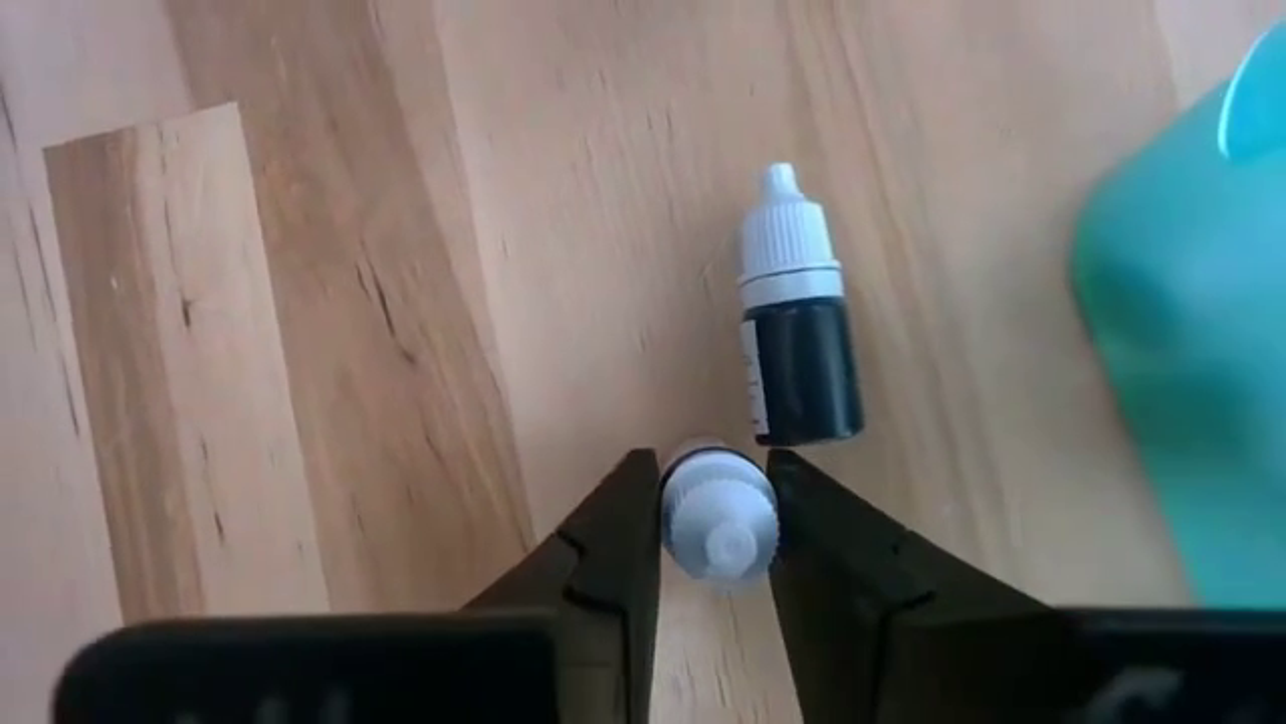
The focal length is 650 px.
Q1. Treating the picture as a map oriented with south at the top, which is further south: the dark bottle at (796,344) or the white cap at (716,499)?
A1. the dark bottle

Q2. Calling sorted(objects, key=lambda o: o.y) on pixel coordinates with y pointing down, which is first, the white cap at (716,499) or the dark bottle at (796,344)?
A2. the dark bottle

